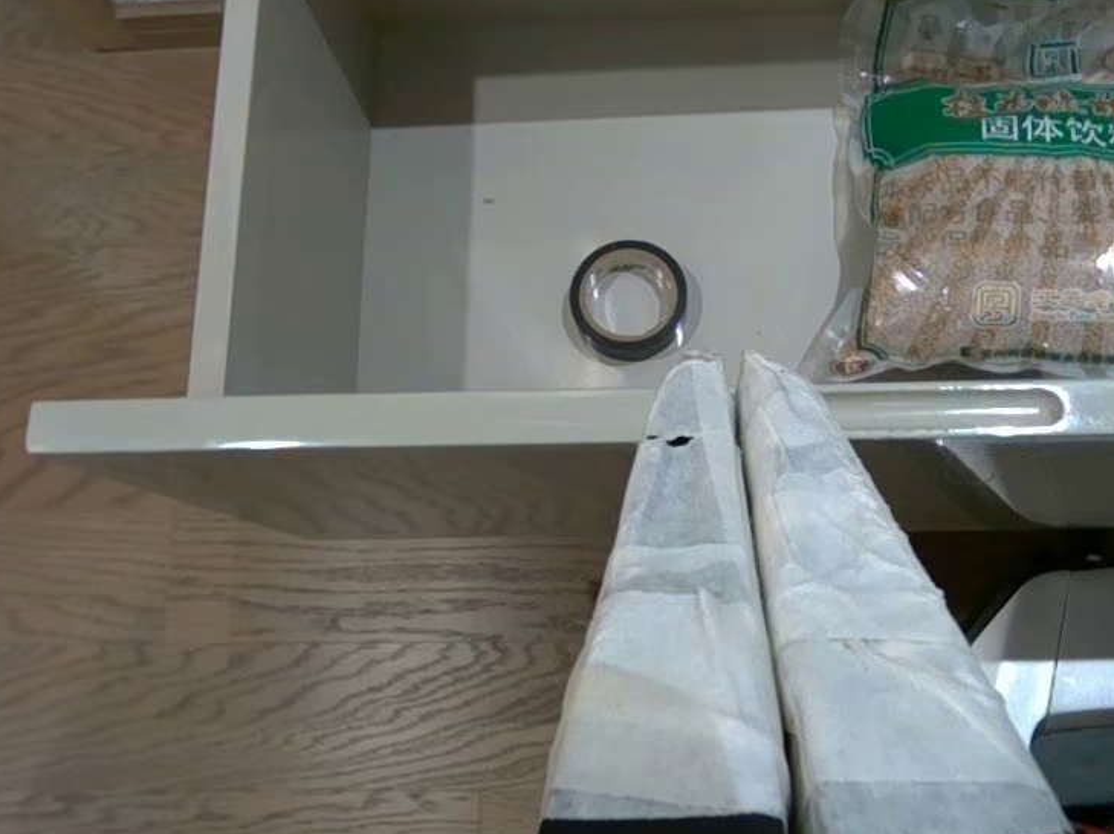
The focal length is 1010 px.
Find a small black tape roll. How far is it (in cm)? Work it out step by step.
Position in the image: (618, 257)
Opposite edges: (628, 240), (628, 361)
Size in pixels = 361 − 240 = 121 px
Real size ≈ 6.7 cm
Distance = focal length × real size / size in pixels = 1010 × 6.7 / 121 = 55.9 cm
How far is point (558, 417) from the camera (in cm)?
32.6
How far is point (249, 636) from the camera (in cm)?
91.7
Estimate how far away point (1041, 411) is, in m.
0.318
